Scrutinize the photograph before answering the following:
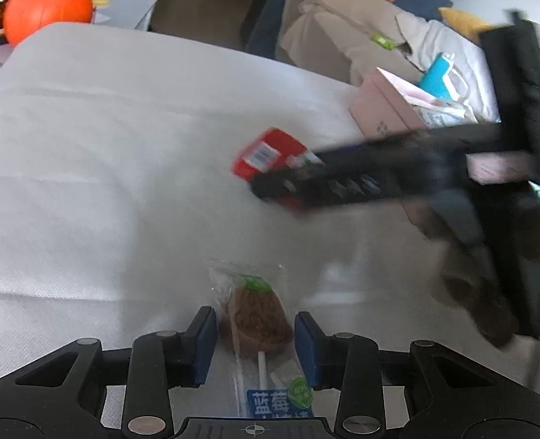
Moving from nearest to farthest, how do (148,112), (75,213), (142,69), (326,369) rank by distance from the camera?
(326,369)
(75,213)
(148,112)
(142,69)

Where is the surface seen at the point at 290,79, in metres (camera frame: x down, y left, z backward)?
(-0.170, -0.027, -0.423)

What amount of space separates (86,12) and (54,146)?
0.398m

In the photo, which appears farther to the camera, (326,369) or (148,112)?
(148,112)

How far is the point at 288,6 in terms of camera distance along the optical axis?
1630 mm

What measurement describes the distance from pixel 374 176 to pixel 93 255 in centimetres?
13.8

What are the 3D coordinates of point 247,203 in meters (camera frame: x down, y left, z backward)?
(-0.010, 0.014, -0.235)

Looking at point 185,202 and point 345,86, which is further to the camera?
point 345,86

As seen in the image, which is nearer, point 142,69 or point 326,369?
point 326,369

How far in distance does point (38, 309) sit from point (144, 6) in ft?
3.098

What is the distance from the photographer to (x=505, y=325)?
17.6cm

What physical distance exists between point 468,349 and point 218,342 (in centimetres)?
19.1

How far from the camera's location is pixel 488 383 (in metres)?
0.068

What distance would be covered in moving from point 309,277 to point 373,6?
5.867ft

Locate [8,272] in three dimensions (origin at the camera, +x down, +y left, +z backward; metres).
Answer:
(0.023, 0.119, -0.133)

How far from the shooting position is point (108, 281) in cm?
15.5

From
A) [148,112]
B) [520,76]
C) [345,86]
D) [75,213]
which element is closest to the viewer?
[520,76]

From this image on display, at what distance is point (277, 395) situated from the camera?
132 mm

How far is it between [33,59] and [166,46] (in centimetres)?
15.1

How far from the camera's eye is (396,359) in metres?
0.092

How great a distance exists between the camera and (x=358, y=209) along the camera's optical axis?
0.941ft

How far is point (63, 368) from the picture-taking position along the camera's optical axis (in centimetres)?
7.6

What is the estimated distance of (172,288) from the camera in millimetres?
168
